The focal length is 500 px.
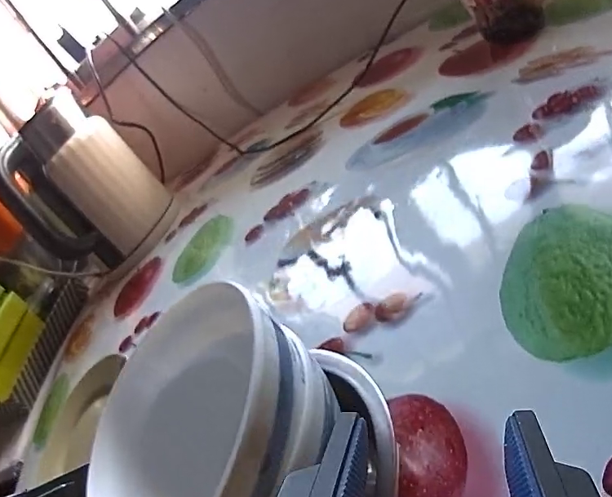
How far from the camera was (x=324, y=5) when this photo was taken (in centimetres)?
63.3

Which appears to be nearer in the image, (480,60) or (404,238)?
(404,238)

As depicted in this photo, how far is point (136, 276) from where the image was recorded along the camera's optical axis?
0.586 meters

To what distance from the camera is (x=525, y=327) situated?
193 millimetres

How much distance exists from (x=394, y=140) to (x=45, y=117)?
0.435 metres

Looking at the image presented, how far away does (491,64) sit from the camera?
0.399 metres

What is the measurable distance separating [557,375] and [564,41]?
1.029ft

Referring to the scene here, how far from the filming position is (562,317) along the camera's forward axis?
0.184 m

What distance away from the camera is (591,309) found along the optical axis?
177 millimetres

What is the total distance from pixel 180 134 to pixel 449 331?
66.0 centimetres

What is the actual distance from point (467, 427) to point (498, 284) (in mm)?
73

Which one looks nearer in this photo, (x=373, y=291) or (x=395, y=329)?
(x=395, y=329)

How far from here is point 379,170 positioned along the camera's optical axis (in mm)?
374

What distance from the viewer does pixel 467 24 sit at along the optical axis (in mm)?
519

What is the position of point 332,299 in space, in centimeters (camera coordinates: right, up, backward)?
(1.6, -3.0, -29.7)

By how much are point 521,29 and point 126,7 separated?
585mm

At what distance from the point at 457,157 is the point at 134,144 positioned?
0.625 m

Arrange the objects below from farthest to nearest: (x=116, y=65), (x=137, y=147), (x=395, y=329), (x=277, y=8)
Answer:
(x=137, y=147) → (x=116, y=65) → (x=277, y=8) → (x=395, y=329)

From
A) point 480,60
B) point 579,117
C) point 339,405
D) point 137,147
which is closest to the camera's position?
point 339,405

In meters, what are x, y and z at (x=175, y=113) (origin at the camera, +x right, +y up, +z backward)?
(-0.213, 0.211, -0.760)

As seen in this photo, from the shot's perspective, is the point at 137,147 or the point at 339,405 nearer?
the point at 339,405

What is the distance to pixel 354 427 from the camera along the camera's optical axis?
10.9 centimetres

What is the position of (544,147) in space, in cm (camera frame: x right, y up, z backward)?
(13.9, 6.3, -27.0)
